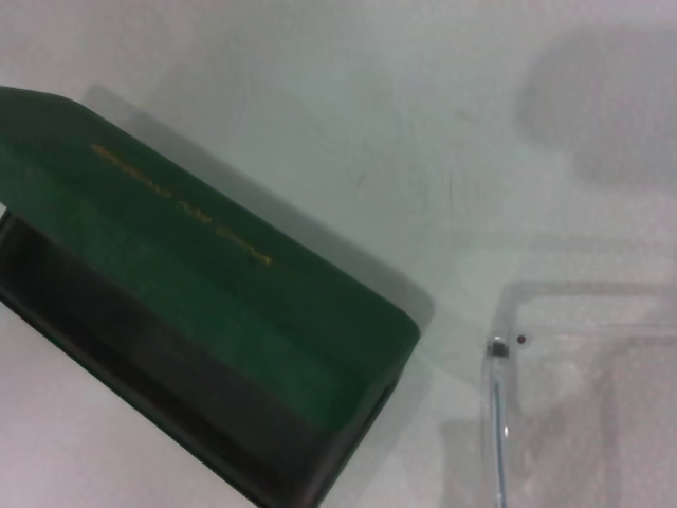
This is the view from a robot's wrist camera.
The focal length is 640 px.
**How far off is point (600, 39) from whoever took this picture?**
0.222 m

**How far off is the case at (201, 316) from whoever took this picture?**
0.157 m

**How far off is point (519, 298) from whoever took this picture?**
0.215 m

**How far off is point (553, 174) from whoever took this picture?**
0.219 m

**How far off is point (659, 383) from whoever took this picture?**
0.202 m

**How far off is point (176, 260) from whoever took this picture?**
0.162 m

